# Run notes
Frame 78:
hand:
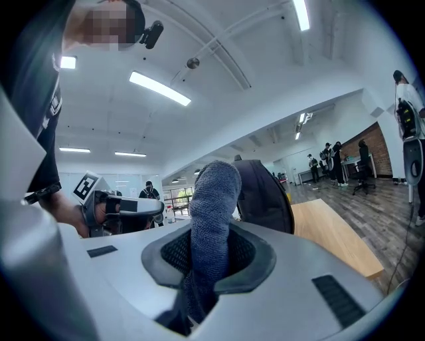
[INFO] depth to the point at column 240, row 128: 8.2 ft
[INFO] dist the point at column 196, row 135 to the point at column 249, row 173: 11.5 ft
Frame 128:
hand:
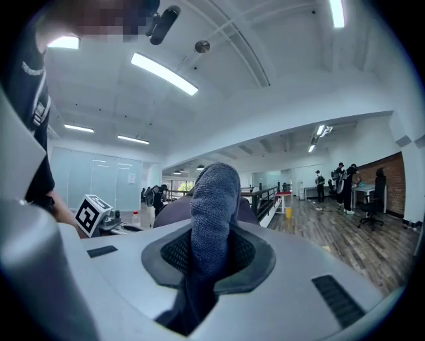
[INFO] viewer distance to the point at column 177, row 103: 9.2 ft
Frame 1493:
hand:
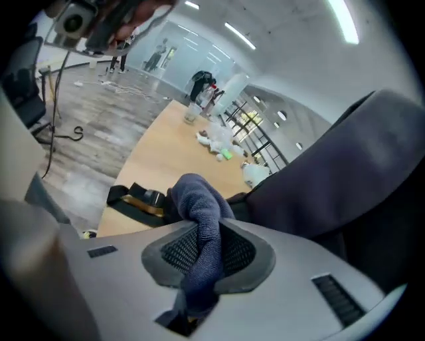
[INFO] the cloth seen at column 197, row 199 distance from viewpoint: 0.3 ft
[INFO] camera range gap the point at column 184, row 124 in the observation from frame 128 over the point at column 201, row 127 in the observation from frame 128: 1.8 ft
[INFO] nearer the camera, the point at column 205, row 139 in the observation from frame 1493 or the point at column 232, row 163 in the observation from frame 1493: The point at column 205, row 139 in the observation from frame 1493
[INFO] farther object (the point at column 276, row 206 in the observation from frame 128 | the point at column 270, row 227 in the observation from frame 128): The point at column 276, row 206 in the observation from frame 128
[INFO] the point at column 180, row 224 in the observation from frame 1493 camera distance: 0.3 ft
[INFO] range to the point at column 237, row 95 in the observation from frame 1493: 13.5 ft
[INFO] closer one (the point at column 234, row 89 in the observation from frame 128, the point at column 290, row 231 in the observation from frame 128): The point at column 290, row 231 in the observation from frame 128
